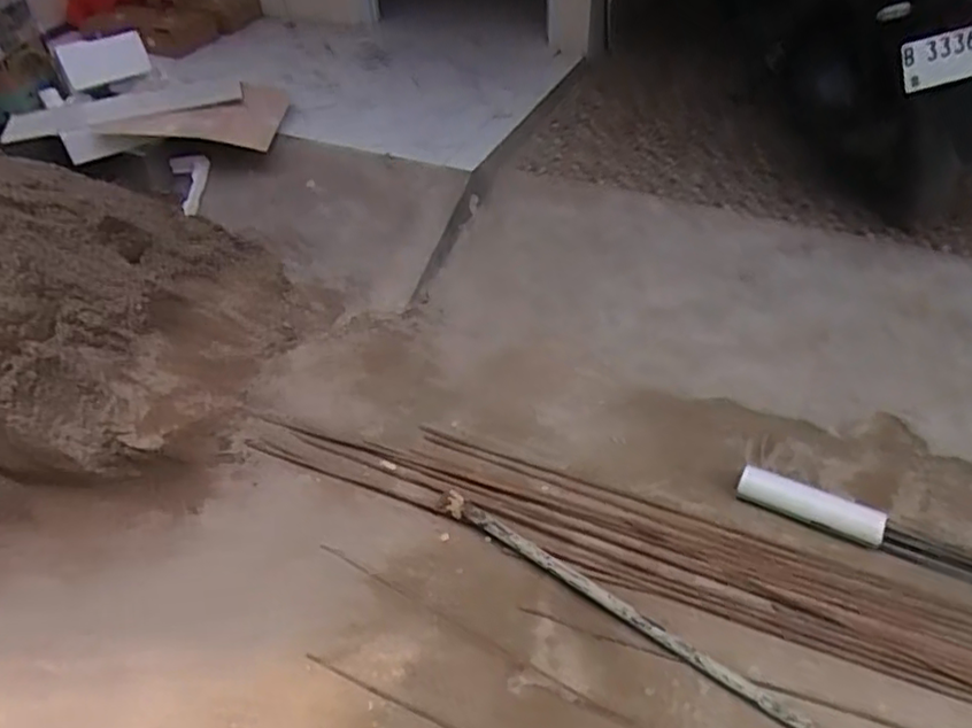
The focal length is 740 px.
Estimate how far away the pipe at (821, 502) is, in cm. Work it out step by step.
Edges: (739, 479), (885, 532)
Physical span ≈ 35.1 cm
Span in pixels = √((885 − 739)² + (532 − 479)²) = 155 px
Depth = focal length × physical span ÷ span in pixels = 740 × 35.1 ÷ 155 = 167.6 cm
